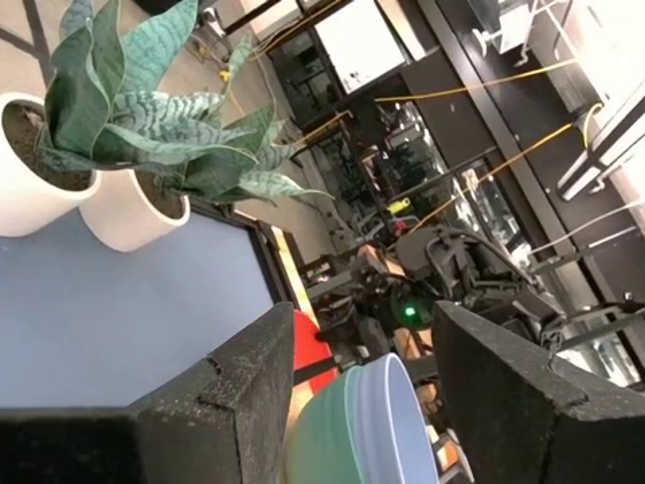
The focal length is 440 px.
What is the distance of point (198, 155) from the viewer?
1.181ft

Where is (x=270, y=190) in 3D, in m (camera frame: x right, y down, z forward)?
(-0.056, -0.056, 0.472)

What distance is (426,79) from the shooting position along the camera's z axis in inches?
170.81

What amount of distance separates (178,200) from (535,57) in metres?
4.700

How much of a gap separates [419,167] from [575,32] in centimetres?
172.6

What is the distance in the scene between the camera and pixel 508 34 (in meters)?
4.272

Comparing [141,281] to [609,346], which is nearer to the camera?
[141,281]

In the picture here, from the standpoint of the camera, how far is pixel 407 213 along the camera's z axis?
4109 millimetres

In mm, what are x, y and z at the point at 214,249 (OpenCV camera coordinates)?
(-173, 12, 698)

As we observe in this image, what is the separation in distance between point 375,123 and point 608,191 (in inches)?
87.42

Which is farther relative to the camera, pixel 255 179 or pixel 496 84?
pixel 496 84

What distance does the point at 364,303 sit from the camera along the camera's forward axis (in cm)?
59.8

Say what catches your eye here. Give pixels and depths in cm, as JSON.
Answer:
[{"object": "teal bowl", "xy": [328, 433], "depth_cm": 28.9}]

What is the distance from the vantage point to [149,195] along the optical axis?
1.533 feet

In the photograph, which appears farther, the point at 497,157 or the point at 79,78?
the point at 497,157

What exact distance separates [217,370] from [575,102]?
4.892m

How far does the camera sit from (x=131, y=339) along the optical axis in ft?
1.489

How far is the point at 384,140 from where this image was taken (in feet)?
13.858
